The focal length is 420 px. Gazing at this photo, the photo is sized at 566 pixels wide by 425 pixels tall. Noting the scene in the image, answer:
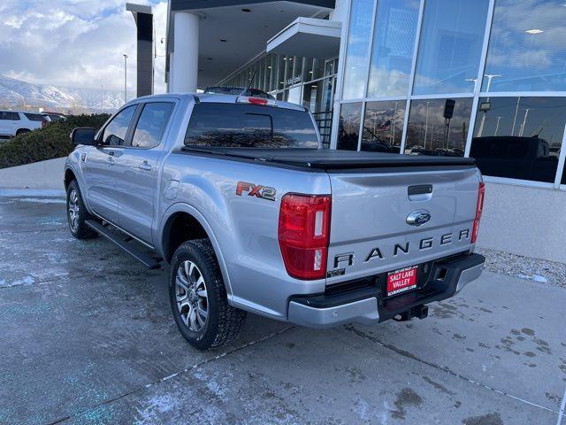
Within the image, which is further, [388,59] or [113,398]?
[388,59]

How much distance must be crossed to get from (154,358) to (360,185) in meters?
1.93

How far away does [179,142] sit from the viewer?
3.54 metres

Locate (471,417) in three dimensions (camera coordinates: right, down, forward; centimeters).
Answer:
(117, 127, 261)

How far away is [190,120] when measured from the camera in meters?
3.63

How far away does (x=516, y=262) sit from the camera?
584cm

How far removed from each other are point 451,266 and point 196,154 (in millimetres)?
2072

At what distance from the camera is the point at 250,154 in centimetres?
299

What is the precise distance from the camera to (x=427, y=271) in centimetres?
309

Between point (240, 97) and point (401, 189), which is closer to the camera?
point (401, 189)

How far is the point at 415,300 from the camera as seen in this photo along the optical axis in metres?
2.92

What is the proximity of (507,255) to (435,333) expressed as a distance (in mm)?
3154

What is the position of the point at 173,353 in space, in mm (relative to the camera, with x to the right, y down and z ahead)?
(-808, 1044, 3121)

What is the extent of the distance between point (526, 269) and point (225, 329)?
4492 mm

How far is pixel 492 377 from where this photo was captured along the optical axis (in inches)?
120

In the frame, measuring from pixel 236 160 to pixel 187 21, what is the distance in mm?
12428

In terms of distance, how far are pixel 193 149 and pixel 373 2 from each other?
24.0ft

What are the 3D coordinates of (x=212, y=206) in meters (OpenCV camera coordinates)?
(-0.47, -0.04, 2.84)

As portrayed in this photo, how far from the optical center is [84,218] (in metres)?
5.52

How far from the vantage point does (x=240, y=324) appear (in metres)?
3.02

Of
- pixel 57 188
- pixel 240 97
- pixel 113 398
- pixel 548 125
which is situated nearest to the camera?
pixel 113 398

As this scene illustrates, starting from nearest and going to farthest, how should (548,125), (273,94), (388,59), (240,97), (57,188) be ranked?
(240,97) < (548,125) < (388,59) < (57,188) < (273,94)

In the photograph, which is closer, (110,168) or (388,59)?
(110,168)
